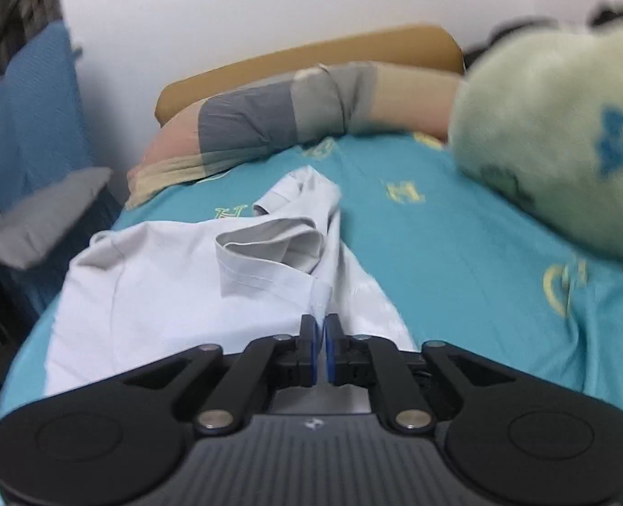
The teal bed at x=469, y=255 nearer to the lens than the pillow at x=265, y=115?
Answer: Yes
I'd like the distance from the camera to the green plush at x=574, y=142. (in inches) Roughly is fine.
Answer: 7 inches
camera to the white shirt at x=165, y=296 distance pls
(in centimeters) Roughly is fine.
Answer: 20 centimeters
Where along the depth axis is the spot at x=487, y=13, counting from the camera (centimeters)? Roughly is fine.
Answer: 65 centimeters
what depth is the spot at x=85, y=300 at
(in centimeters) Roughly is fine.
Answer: 20 centimeters
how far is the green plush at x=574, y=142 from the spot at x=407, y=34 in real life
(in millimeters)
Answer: 674 millimeters
